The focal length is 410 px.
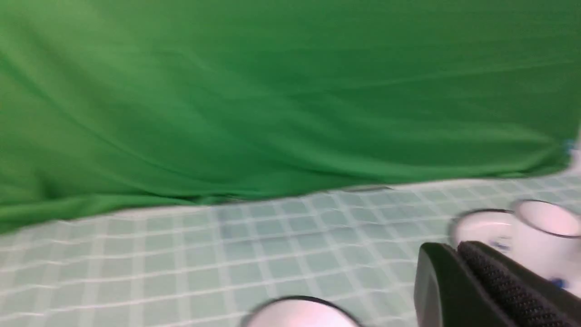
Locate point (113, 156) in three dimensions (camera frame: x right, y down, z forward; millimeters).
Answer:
(-238, -16, 550)

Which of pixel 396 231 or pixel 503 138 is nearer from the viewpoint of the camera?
pixel 396 231

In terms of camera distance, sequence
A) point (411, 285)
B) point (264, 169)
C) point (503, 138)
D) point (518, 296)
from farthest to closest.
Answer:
point (503, 138), point (264, 169), point (411, 285), point (518, 296)

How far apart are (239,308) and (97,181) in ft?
0.915

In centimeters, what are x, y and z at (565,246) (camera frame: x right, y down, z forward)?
(29.2, 8.4, 43.9)

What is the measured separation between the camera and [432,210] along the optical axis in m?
0.606

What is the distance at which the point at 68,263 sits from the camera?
48.4 cm

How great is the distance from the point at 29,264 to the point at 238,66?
0.345 metres

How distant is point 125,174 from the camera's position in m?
0.564

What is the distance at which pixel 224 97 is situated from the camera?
550 millimetres

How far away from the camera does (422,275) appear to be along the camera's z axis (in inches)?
4.45

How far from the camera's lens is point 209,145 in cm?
57.3

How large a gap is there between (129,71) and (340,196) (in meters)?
0.341

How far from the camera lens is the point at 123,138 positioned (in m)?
0.544

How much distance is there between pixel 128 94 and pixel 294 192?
26.9cm

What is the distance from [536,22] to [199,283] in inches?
23.96

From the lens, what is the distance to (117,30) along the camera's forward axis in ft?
1.603

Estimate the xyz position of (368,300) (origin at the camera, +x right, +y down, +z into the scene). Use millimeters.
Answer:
(82, 142, 441)

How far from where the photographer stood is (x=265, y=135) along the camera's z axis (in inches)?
22.98

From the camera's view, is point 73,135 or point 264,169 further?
point 264,169

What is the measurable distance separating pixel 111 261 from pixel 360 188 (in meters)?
0.370

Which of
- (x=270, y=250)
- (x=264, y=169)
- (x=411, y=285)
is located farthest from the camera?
(x=264, y=169)

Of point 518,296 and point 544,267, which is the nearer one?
point 518,296
